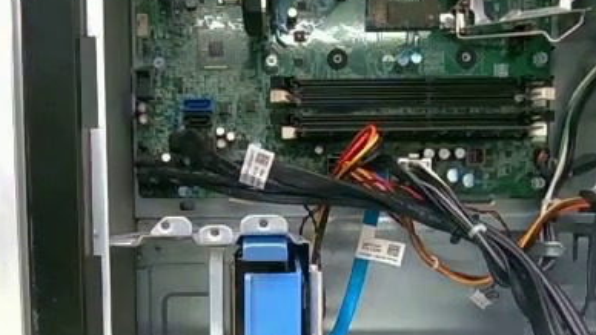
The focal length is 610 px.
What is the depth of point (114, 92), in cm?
31.8
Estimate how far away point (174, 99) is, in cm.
36.0
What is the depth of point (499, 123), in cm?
34.8
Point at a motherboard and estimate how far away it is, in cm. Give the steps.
Location: (295, 0)
Endpoints: (135, 39), (547, 39)
Size in the image = 547 − 135 = 412 px
Physical size ≈ 24.0 cm
Distance = focal length × physical size / size in the image = 610 × 24.0 / 412 = 35.5 cm
